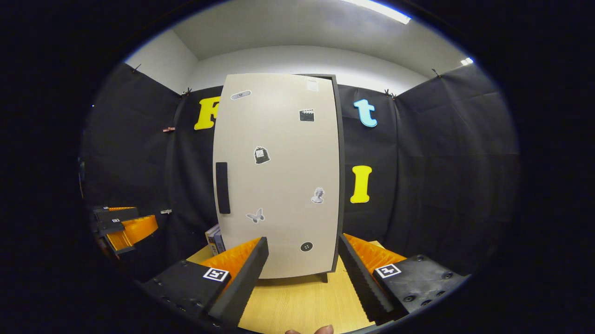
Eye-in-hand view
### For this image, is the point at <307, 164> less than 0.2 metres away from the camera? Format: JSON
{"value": false}

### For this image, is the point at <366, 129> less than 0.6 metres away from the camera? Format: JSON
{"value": false}

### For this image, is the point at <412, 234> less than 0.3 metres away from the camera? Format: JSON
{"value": false}

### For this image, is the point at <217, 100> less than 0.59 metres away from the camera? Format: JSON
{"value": false}

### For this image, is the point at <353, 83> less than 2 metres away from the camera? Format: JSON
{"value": true}

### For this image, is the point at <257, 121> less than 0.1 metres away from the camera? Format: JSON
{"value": false}

